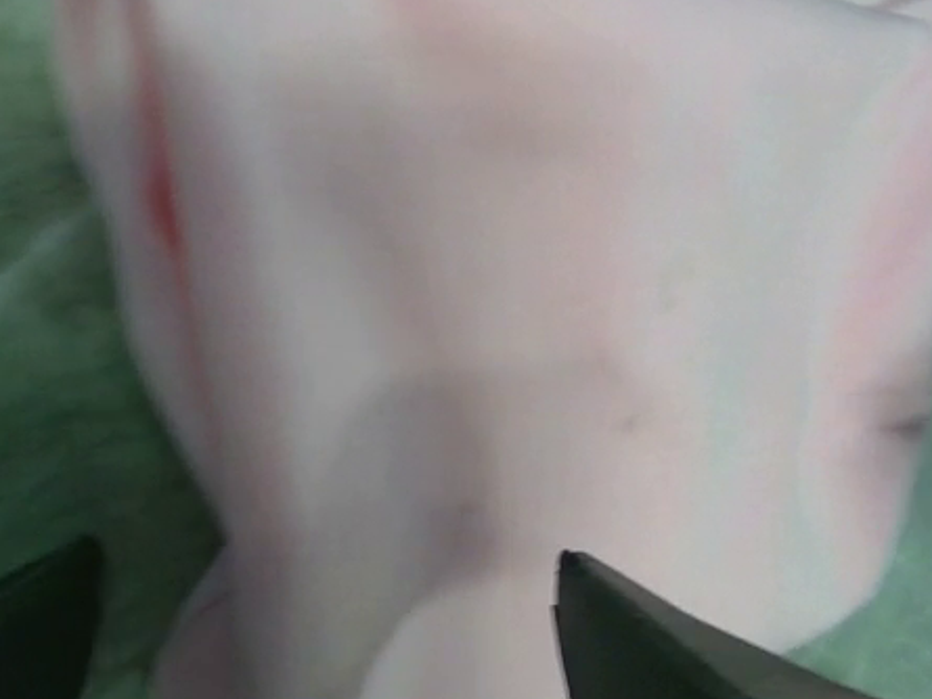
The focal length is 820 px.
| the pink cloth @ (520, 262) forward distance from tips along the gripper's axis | 2.0 in |
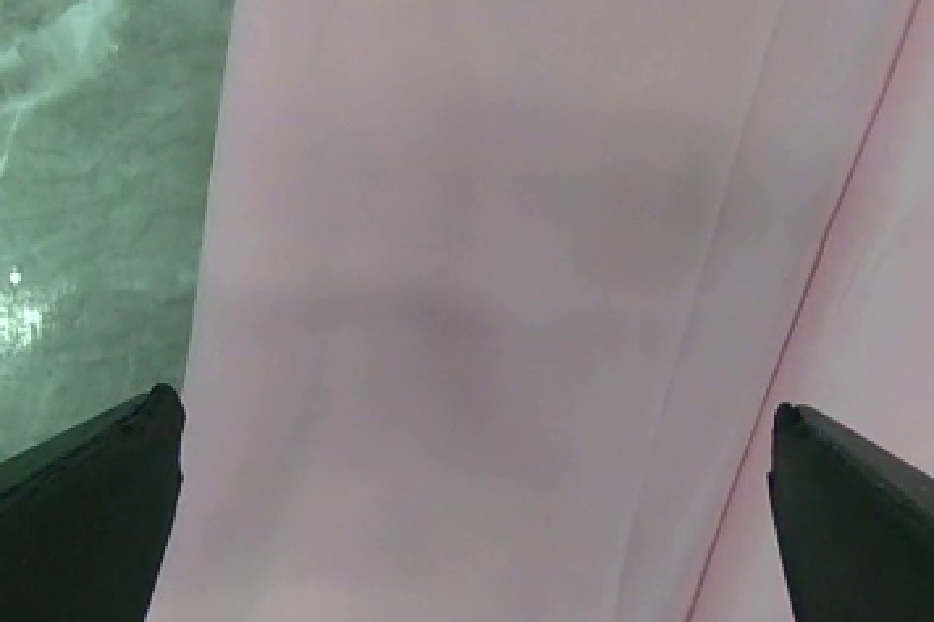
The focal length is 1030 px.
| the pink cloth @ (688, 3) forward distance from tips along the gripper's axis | 5.7 in |
